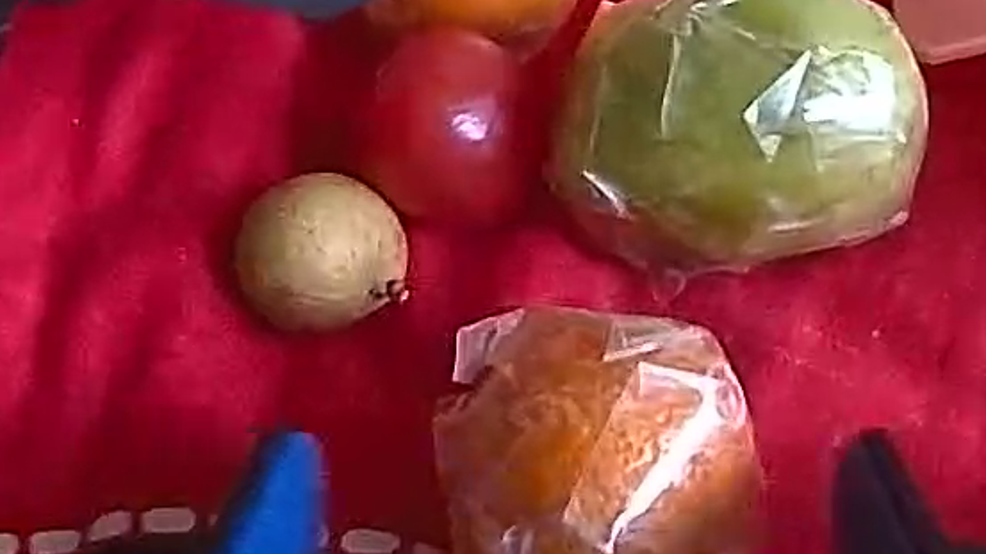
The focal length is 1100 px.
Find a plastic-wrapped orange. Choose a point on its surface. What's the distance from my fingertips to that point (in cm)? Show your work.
Where the fingertips would meet: at (582, 482), depth: about 12.9 cm
Plastic-wrapped orange: at (594, 508), depth: about 10.3 cm
Forward = object depth - fingertip depth = 10.3 - 12.9 = -2.6 cm
Right of the fingertips: about 0.1 cm
Down from the fingertips: about -0.5 cm
Straight-line distance = sqrt(forward^2 + right^2 + down^2) = sqrt((-2.6)^2 + 0.1^2 + (-0.5)^2) = 2.6 cm
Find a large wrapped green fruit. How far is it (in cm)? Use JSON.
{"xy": [737, 114], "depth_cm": 13.3}
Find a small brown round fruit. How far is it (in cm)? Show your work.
Position in the image: (316, 250)
Opposite edges: (236, 280), (402, 225)
Span in the image = sqrt((402 - 236)^2 + (280 - 225)^2) = 175 px
Physical span: about 2.4 cm
Depth = focal length * physical span / span in the image = 1100 * 2.4 / 175 = 15.1 cm
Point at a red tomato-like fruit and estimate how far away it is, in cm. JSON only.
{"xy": [446, 122], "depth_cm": 15.0}
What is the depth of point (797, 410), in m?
0.139
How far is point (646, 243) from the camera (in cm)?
14.6
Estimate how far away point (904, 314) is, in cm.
14.7
